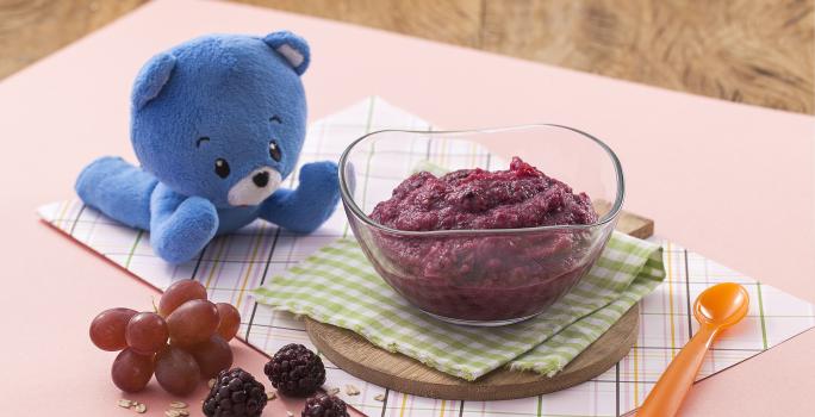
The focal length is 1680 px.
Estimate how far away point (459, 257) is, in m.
0.76
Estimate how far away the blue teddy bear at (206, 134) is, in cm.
83.0
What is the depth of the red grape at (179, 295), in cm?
77.2
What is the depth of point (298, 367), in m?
0.75
